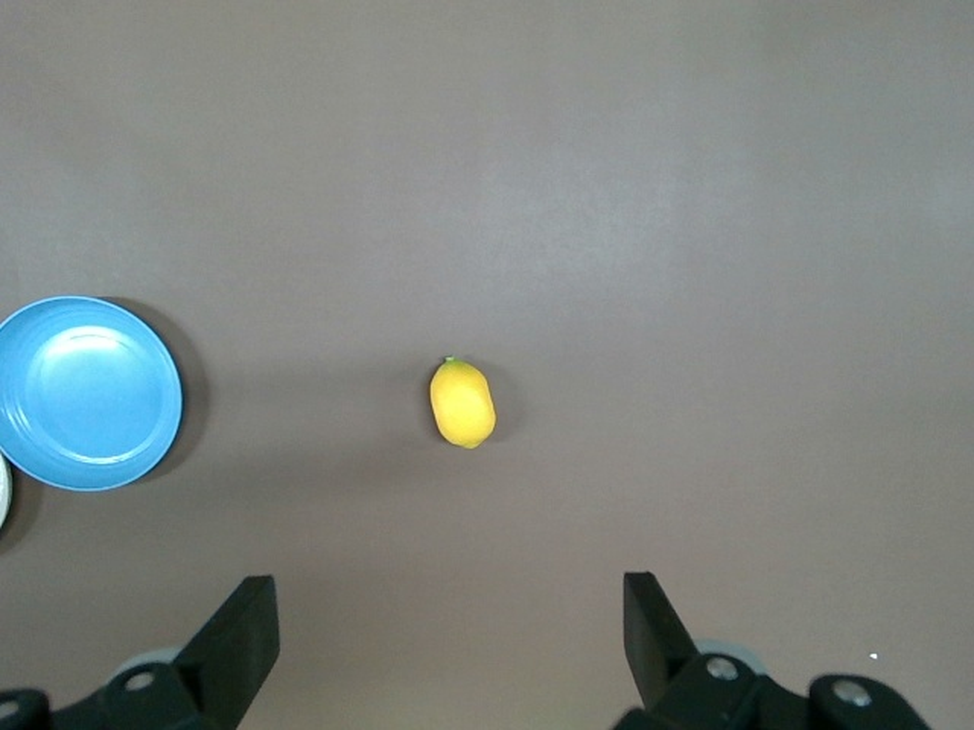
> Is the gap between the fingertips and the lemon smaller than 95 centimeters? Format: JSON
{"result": true}
